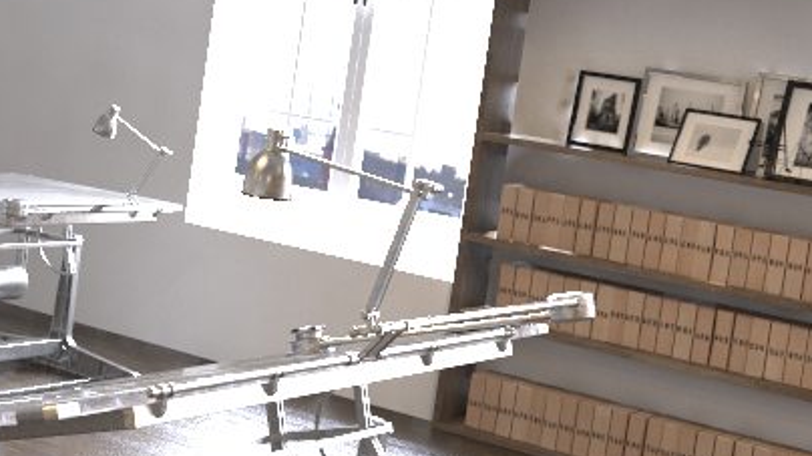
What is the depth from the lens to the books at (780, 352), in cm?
678.2
